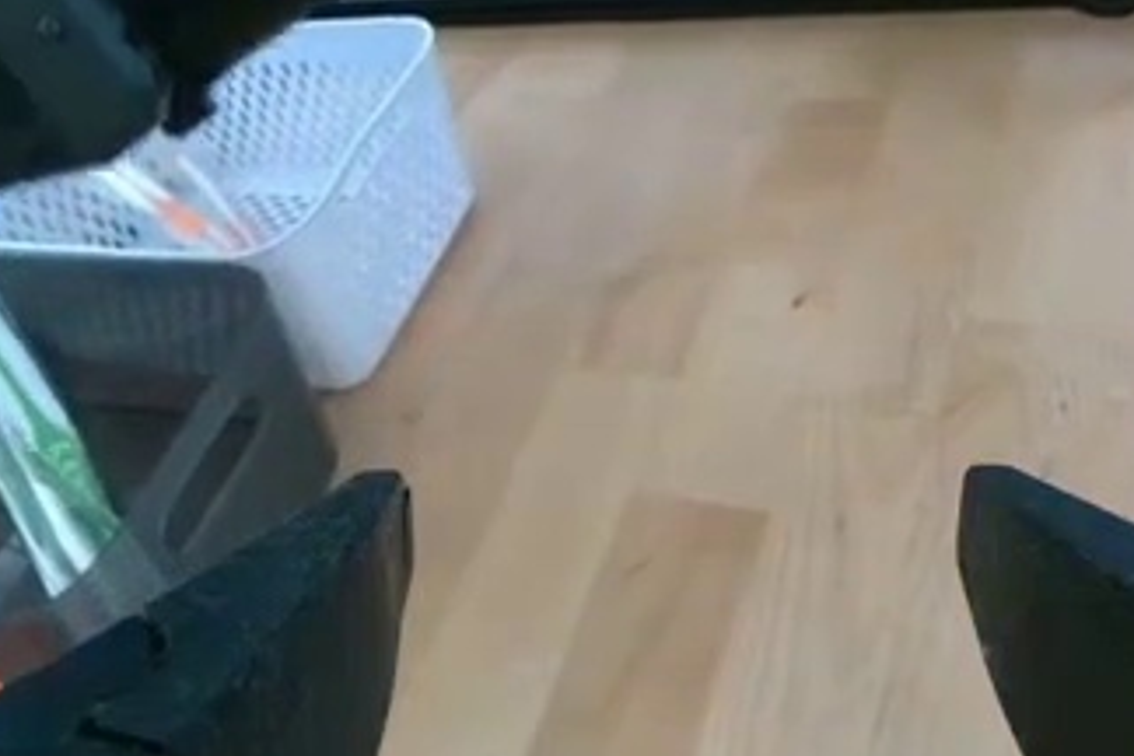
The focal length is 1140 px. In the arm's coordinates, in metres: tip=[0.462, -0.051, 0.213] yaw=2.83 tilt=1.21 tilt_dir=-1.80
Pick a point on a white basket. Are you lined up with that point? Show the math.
White basket: pixel (358, 260)
Where the gripper would land, going straight down: below the image
Error right in the image ≈ -0.131 m
Error up in the image ≈ 0.266 m
Image right, in the arm's axes = (cos(yaw), sin(yaw)) = (cos(2.83), sin(2.83)) = (-0.952, 0.307)
Image up, in the arm's axes = (-sin(yaw), cos(yaw)) = (-0.307, -0.952)
Move = error right × image right + error up × image up = -0.131 × (-0.952, 0.307) + 0.266 × (-0.307, -0.952) = (0.043, -0.293) m
Goal = tip + move = (0.462, -0.051) + (0.043, -0.293) = (0.505, -0.344) m
Length of the move = √(0.043² + (-0.293)²) = 0.296 m
Lined up (within 0.02 m)? 0.296 ≥ 0.02, so no
